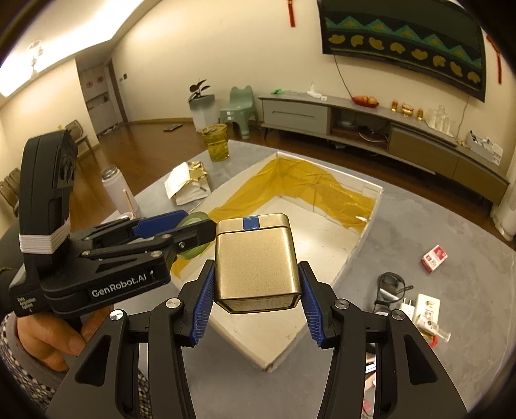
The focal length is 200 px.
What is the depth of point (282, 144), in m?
1.67
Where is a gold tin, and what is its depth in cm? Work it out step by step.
Position in the image: (256, 258)
Opposite edges: (214, 269), (296, 259)
Size in the image = √((296 - 214)² + (269 - 259)²) = 83 px
Actual size ≈ 4.3 cm
Distance from the camera = focal length × actual size / size in the image = 200 × 4.3 / 83 = 10.4 cm
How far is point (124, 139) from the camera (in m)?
2.76
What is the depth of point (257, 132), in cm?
188.3
